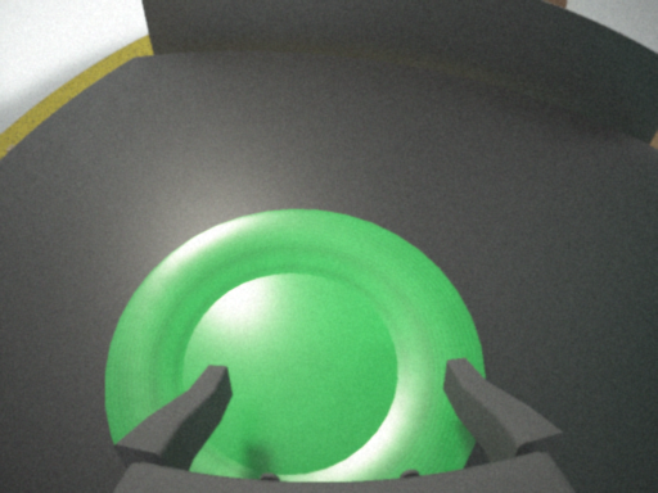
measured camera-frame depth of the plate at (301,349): 172 millimeters
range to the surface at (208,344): 172 millimeters
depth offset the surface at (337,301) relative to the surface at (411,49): -279 millimeters
